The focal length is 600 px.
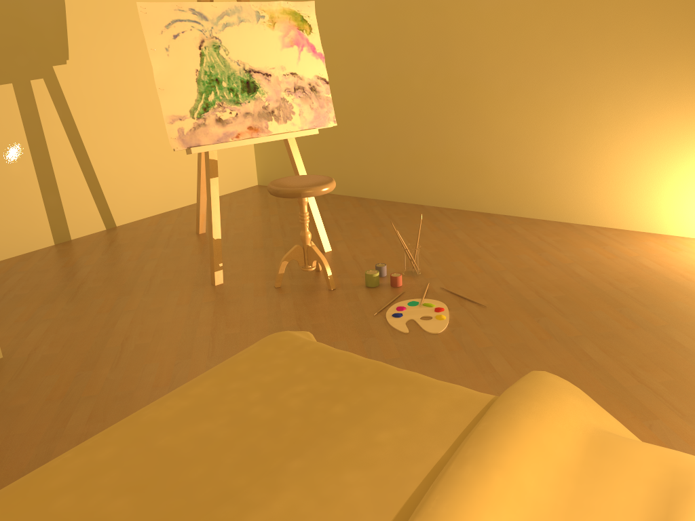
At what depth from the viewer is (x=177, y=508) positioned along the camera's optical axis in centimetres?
108

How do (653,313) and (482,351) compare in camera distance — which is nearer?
(482,351)

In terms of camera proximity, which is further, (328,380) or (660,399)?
(660,399)

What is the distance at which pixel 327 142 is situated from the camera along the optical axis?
16.4 feet

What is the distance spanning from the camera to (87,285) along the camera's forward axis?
3.37m

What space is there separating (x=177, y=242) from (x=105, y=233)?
677mm

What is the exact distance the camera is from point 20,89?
3809 mm

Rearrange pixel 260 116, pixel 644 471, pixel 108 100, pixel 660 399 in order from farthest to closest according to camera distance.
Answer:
1. pixel 108 100
2. pixel 260 116
3. pixel 660 399
4. pixel 644 471

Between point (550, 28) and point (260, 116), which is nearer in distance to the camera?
point (260, 116)

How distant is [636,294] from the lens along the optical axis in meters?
2.86

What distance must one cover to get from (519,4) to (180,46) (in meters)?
2.12

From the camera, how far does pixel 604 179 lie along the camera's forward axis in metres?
3.78

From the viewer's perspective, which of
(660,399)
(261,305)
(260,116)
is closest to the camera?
(660,399)

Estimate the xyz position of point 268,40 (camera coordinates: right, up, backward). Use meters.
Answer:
(-0.44, 1.22, -3.33)

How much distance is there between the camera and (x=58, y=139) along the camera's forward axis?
4058 millimetres

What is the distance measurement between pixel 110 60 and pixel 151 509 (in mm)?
3926

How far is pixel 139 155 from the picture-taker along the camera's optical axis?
4578mm

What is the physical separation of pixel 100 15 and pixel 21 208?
143 centimetres

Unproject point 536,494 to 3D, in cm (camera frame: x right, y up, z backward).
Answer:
(33, -41, -105)

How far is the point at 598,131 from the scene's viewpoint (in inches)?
146

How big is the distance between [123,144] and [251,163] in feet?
4.35

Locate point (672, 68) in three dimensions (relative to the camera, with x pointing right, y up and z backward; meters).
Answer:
(1.83, 1.08, -3.38)

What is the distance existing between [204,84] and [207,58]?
14 centimetres
